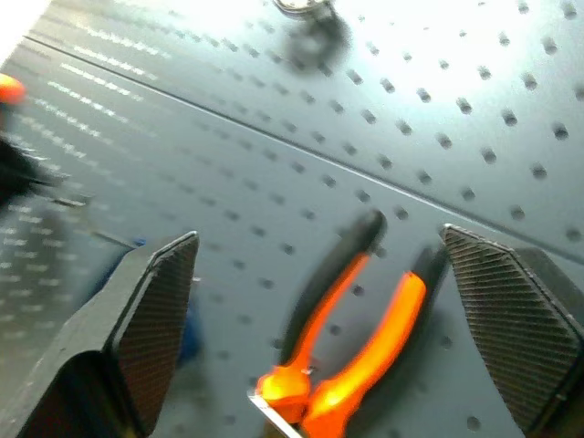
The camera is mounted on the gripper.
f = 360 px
Question: Along the viewing direction, how far away is the spot at pixel (397,140)?
Answer: 21.0 cm.

Question: How far are the pliers @ (380,349) and the spot at pixel (196,239) from each other?
Answer: Roughly 10.3 cm in a straight line.

Question: i need the depth for the pliers @ (380,349)
Answer: About 15.8 cm from the camera.

Question: Figure out whether the spot at pixel (372,72) or the spot at pixel (30,339) is nearer the camera.
Answer: Pretty sure it's the spot at pixel (372,72).

Question: 10 cm — is the spot at pixel (173,210) closer than that to the camera?
Answer: No.

Question: What is the depth value of the spot at pixel (491,309)?
Answer: 8.1 cm or so.

Question: distance camera the spot at pixel (500,305)
Answer: I'd say 7.7 cm.

Question: how far the spot at pixel (397,140) from the spot at pixel (372,72)
Answer: ~5.5 cm

